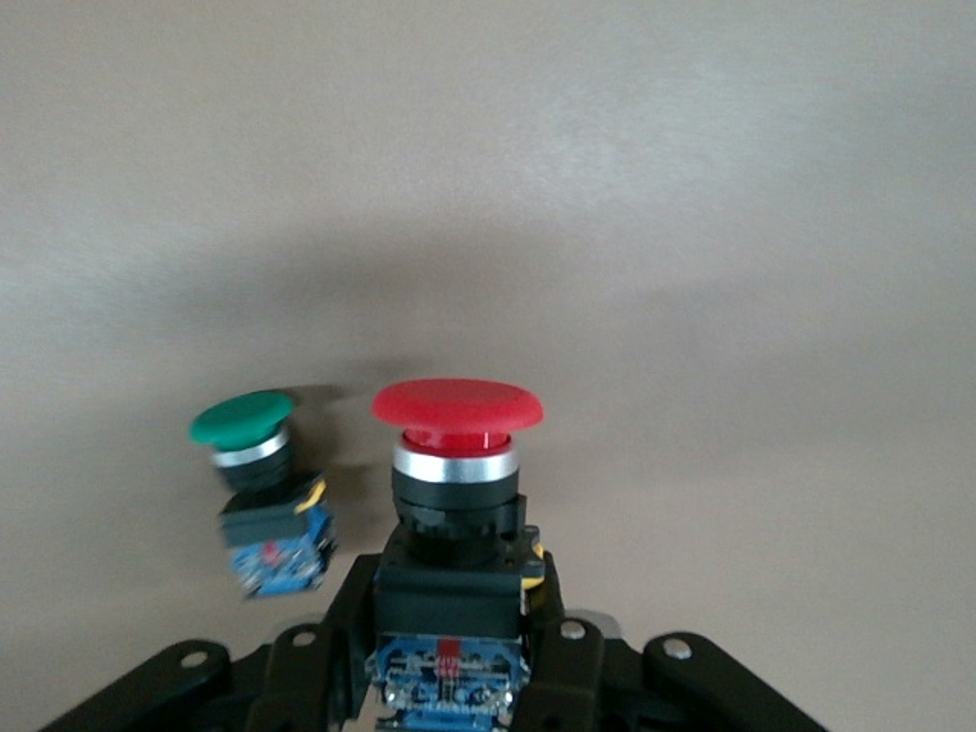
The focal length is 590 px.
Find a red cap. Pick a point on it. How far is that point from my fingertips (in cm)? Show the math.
Where the fingertips would meet: pixel (452, 583), depth ≈ 16.4 cm
Red cap: pixel (452, 418), depth ≈ 12.7 cm
Ahead = object depth − fingertip depth = 12.7 − 16.4 = -3.7 cm
Right of the fingertips ≈ 0.2 cm
Down from the fingertips ≈ -4.9 cm
Straight-line distance = √(ahead² + right² + down²) = √((-3.7)² + 0.2² + (-4.9)²) = 6.1 cm
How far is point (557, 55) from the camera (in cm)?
20.9
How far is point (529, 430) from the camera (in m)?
0.248
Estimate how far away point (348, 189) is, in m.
0.223
